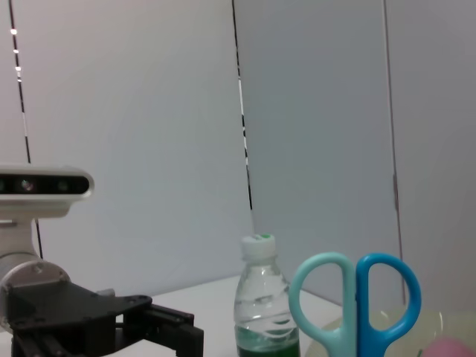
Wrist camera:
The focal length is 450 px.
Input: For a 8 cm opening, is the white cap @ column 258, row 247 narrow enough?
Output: Yes.
